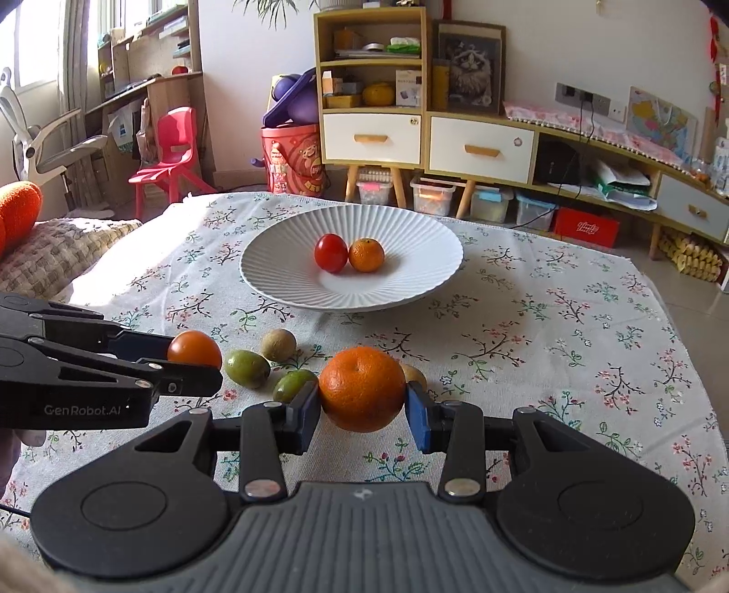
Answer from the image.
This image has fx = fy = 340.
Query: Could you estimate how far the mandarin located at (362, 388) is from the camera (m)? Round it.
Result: 0.13 m
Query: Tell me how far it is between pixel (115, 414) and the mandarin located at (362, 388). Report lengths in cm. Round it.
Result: 9 cm
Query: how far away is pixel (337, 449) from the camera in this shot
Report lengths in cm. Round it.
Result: 19 cm
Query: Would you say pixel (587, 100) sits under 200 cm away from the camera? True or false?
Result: true
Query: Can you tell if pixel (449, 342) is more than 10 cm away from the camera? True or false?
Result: true
